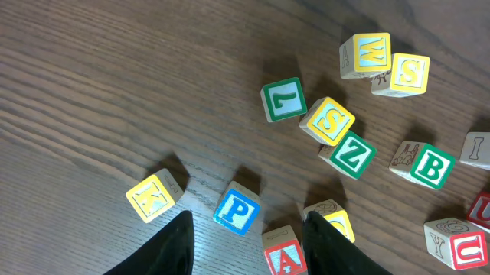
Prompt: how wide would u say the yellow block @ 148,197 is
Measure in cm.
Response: It's about 3.0cm across.

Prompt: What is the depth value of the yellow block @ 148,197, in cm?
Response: I'd say 19.9cm.

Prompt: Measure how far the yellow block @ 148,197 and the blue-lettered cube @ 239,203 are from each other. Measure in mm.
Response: That's roughly 73mm.

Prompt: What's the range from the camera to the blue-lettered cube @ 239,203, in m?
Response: It's about 0.200m away.

